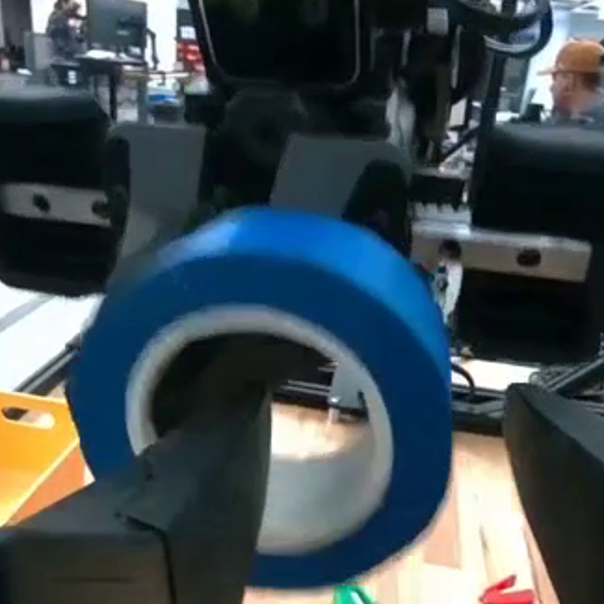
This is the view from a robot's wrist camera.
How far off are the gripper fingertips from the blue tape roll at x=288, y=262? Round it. 0.04 m
